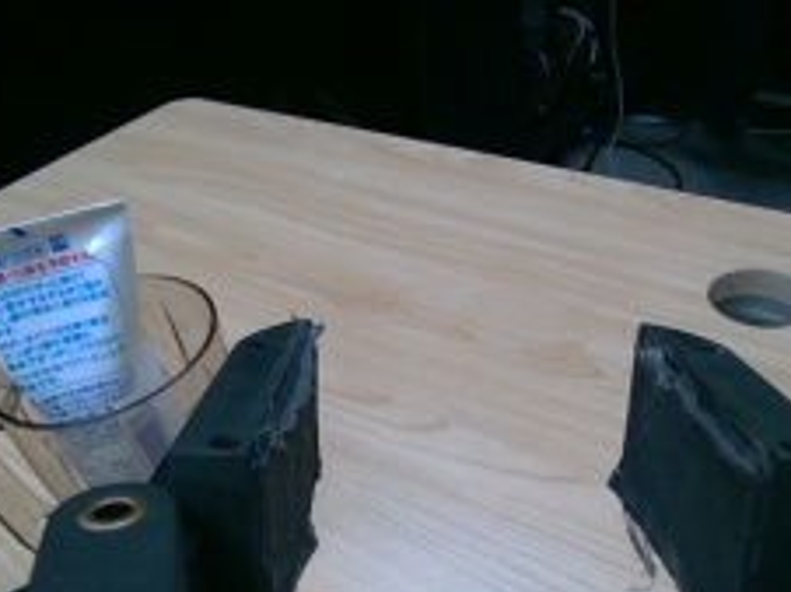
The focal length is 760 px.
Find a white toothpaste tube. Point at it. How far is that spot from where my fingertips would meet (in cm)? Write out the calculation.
Where the fingertips would meet: at (471, 401), depth ~ 11.2 cm
White toothpaste tube: at (29, 278), depth ~ 21.1 cm
Ahead = object depth - fingertip depth = 21.1 - 11.2 = 9.9 cm
Right of the fingertips ~ -11.5 cm
Down from the fingertips ~ -2.8 cm
Total distance = sqrt(ahead**2 + right**2 + down**2) = sqrt(9.9**2 + (-11.5)**2 + (-2.8)**2) = 15.4 cm
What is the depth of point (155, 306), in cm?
27.9
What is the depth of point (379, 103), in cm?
168.8
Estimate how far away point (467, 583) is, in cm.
28.0
